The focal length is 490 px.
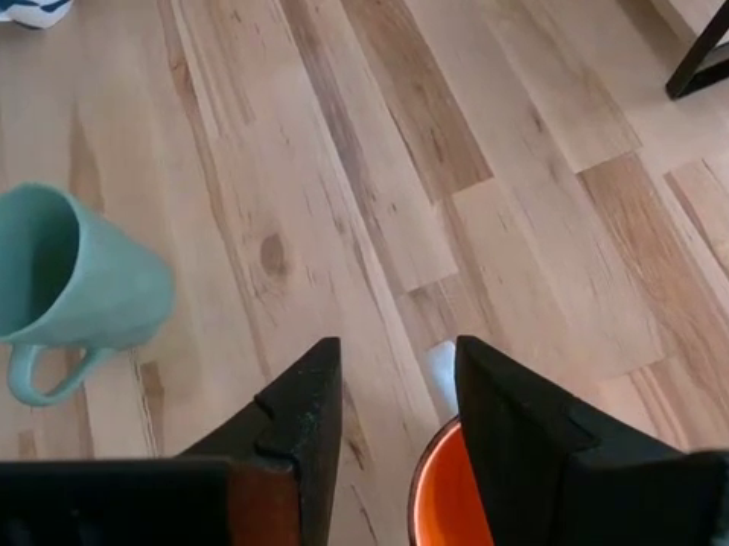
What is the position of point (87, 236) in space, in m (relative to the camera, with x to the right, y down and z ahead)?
(-0.143, -0.019, 0.252)

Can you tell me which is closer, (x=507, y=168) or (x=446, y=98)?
(x=507, y=168)

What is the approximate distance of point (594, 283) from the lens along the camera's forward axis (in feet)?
0.94

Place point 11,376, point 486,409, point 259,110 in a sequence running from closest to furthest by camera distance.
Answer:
point 486,409 < point 11,376 < point 259,110

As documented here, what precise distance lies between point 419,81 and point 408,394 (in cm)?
21.4

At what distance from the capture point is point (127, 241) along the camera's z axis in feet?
0.98

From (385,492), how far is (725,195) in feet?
0.84

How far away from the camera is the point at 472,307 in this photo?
29.6cm

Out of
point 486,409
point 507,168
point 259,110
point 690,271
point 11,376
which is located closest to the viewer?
point 486,409

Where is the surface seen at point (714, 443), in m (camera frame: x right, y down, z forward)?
(0.178, 0.087, 0.252)

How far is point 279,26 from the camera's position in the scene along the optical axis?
388 mm

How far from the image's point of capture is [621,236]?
0.29 m

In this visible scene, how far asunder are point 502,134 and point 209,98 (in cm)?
22.4

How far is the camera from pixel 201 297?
33.6cm

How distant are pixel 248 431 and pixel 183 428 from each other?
0.917ft

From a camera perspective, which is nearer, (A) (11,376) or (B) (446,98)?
(A) (11,376)

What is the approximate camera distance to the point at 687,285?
0.28m

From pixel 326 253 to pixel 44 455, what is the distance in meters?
0.23

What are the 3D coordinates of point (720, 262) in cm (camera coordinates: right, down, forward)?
(19.7, -0.6, 27.5)

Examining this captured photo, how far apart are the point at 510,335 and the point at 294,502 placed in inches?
9.82

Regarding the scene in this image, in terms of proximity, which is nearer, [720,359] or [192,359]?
[720,359]

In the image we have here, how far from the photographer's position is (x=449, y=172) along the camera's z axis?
324 mm

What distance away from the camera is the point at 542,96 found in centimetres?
32.5
